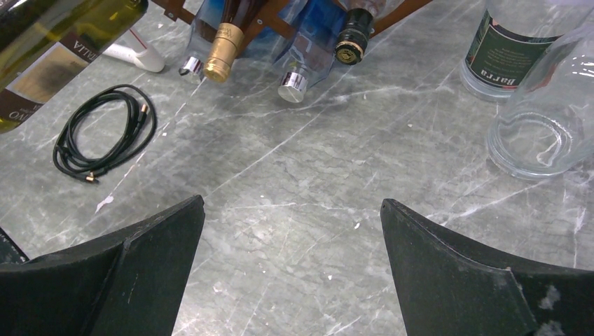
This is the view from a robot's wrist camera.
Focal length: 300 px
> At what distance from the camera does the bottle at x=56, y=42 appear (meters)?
0.266 m
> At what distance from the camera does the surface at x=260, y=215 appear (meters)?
0.395 m
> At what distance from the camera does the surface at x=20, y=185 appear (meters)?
0.496 m
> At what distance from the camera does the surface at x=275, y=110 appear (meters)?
0.458 m
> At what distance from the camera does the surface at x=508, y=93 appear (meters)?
0.375 m
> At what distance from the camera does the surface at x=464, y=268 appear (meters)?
0.072 m
